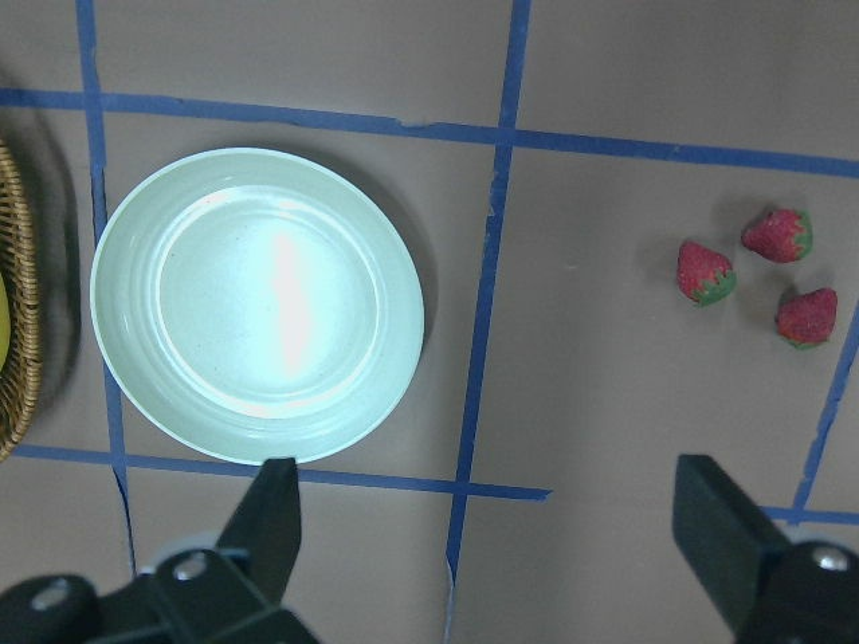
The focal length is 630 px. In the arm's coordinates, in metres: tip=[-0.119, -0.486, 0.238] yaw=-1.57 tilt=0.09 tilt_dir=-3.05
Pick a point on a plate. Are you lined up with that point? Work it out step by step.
Plate: pixel (255, 289)
Where the gripper would land: (463, 270)
Offset right in the picture ≈ -0.129 m
Offset up in the picture ≈ -0.009 m
Picture right, in the arm's axes = (cos(yaw), sin(yaw)) = (cos(-1.57), sin(-1.57)) = (0.001, -1.000)
Picture up, in the arm's axes = (-sin(yaw), cos(yaw)) = (1.000, 0.001)
Move = offset right · picture right + offset up · picture up = -0.129 · (0.001, -1.000) + (-0.009) · (1.000, 0.001) = (-0.009, 0.129) m
Target = tip + move = (-0.119, -0.486) + (-0.009, 0.129) = (-0.128, -0.357) m
Length of the move = √((-0.009)² + 0.129²) = 0.129 m
Lined up (within 0.02 m)? 0.129 ≥ 0.02, so no
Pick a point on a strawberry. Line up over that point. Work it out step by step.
Strawberry: pixel (705, 274)
Where the gripper would land: (463, 270)
Offset right in the picture ≈ 0.139 m
Offset up in the picture ≈ 0.001 m
Picture right, in the arm's axes = (cos(yaw), sin(yaw)) = (cos(-1.57), sin(-1.57)) = (0.001, -1.000)
Picture up, in the arm's axes = (-sin(yaw), cos(yaw)) = (1.000, 0.001)
Move = offset right · picture right + offset up · picture up = 0.139 · (0.001, -1.000) + 0.001 · (1.000, 0.001) = (0.001, -0.139) m
Target = tip + move = (-0.119, -0.486) + (0.001, -0.139) = (-0.118, -0.625) m
Length of the move = √(0.001² + (-0.139)²) = 0.139 m
Lined up to begin with (within 0.02 m)? 0.139 ≥ 0.02, so no
